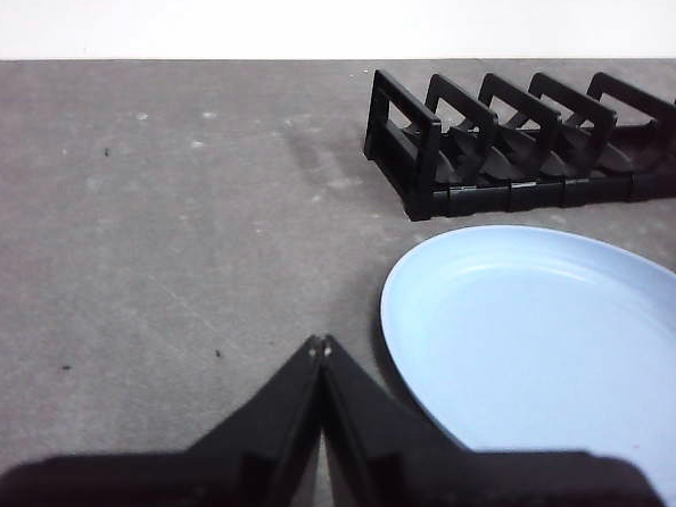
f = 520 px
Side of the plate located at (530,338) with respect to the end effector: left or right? Right, no doubt.
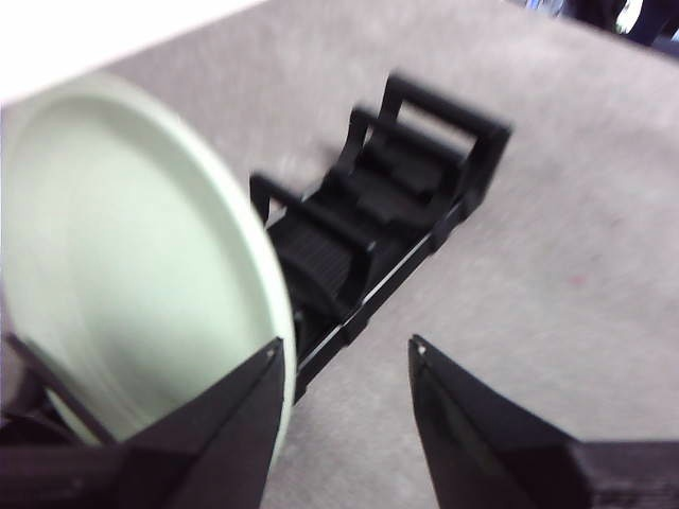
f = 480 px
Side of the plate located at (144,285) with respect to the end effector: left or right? Left, no doubt.
